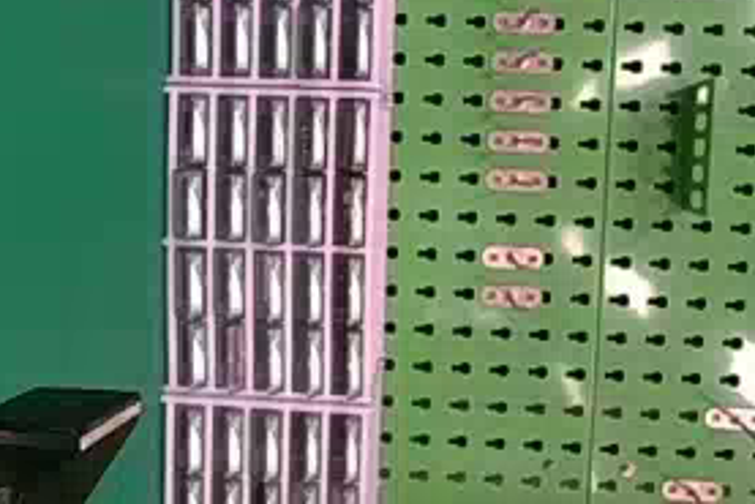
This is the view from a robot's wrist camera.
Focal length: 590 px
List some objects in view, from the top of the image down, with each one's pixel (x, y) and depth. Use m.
1. silver metal part: [320, 17]; 0.594 m
2. silver metal part: [282, 20]; 0.598 m
3. silver metal part: [363, 44]; 0.596 m
4. green terminal block: [696, 102]; 0.705 m
5. silver metal part: [194, 110]; 0.606 m
6. silver metal part: [238, 143]; 0.605 m
7. silver metal part: [189, 189]; 0.606 m
8. silver metal part: [233, 265]; 0.615 m
9. silver metal part: [355, 339]; 0.613 m

